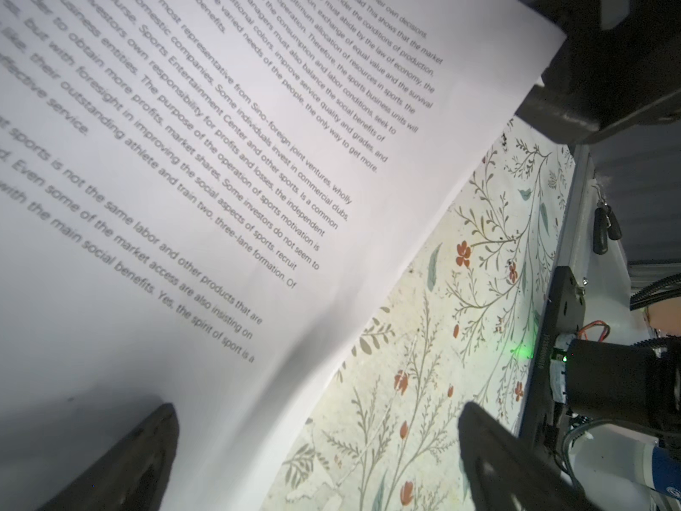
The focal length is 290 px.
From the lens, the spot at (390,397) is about 159mm away.
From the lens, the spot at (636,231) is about 498mm away.
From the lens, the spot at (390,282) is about 159mm away.
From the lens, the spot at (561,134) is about 149mm away.
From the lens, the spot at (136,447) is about 70mm away.
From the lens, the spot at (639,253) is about 526mm away.
